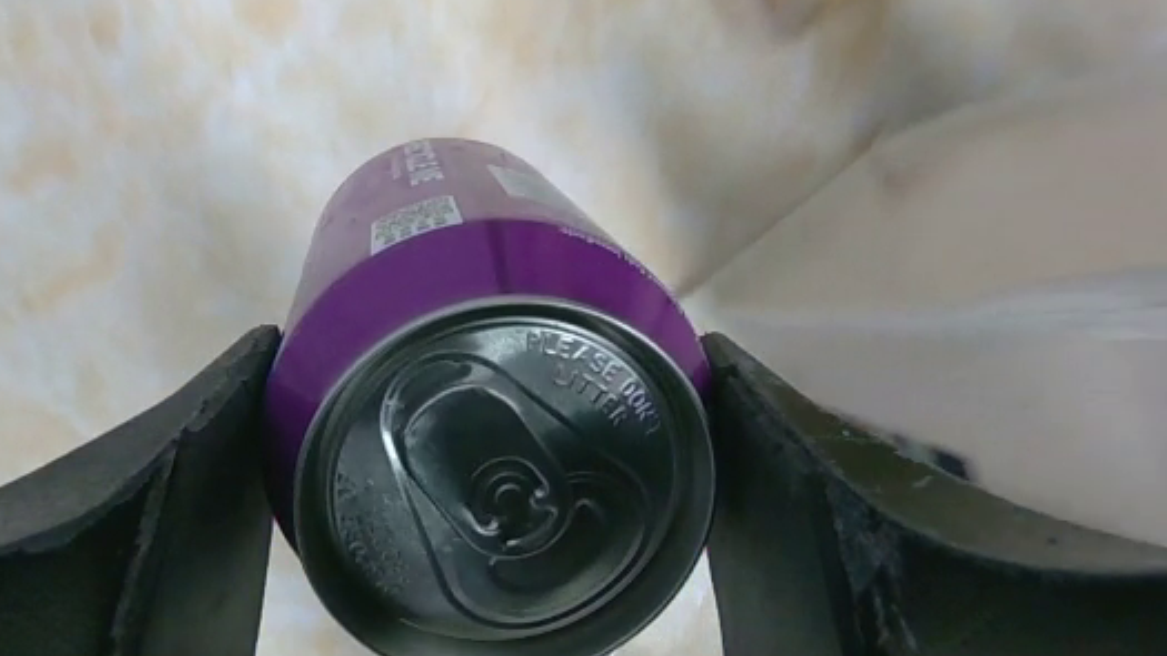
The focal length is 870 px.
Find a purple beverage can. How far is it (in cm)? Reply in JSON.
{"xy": [492, 445], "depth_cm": 10.6}
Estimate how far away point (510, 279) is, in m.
0.11
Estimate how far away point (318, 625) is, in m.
0.38
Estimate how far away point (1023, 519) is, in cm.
7.4
